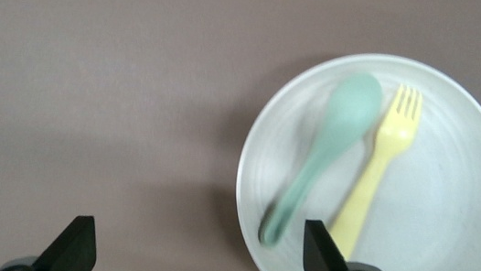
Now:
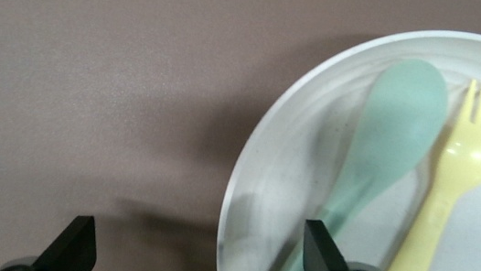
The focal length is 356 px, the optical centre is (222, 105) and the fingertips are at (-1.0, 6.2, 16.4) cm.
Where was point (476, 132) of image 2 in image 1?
[401, 119]
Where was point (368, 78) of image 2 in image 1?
[332, 84]
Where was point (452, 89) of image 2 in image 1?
[388, 91]
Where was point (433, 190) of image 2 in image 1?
[374, 156]
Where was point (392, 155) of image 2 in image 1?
[345, 133]
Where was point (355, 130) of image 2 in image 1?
[323, 118]
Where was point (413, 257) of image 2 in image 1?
[359, 198]
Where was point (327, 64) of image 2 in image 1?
[306, 75]
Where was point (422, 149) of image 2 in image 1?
[365, 129]
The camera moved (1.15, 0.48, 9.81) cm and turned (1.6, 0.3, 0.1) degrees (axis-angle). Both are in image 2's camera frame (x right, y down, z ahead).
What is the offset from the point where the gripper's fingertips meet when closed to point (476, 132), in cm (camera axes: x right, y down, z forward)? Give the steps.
Same point in image 1: (401, 119)
Lens distortion: small
With the camera's turn undone = (401, 119) rotated by (-1.6, -0.3, -0.1) degrees = (399, 129)
Shift in x = 399 − 476 = -77 px
Pixels from centre = 399 − 222 = 177 px
Depth = (focal length × move right − pixels from centre × move ahead) / shift = (356 × 1.15 − 177 × 9.81) / (-77) = (409.4 − 1736.37) / (-77) = -1326.97 / (-77) = 17.2 cm
Right of the camera ≈ 12.4 cm
Down from the camera ≈ 1.3 cm
Offset = (right, down, depth) − fingertips = (12.4, 1.3, 17.2) − (-1.0, 6.2, 16.4) = (13.4, -4.9, 0.8) cm
Between the fingers? no
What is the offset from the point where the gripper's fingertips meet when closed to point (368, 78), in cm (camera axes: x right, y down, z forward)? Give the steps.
Same point in image 1: (332, 84)
Lens distortion: small
With the camera's turn undone = (332, 84) rotated by (-1.6, -0.3, -0.1) degrees = (330, 94)
Shift in x = 330 − 368 = -38 px
Pixels from centre = 330 − 222 = 108 px
Depth = (focal length × move right − pixels from centre × move ahead) / shift = (356 × 1.15 − 108 × 9.81) / (-38) = (409.4 − 1059.48) / (-38) = -650.08 / (-38) = 17.1 cm
Right of the camera = (x − centre x) × depth / focal length = (368 − 222) × 17.1 / 356 = 7.0 cm
Down from the camera = (y − centre y) × depth / focal length = (78 − 105) × 17.1 / 356 = -1.3 cm
Offset = (right, down, depth) − fingertips = (7.0, -1.3, 17.1) − (-1.0, 6.2, 16.4) = (8.0, -7.5, 0.7) cm
Between the fingers? no
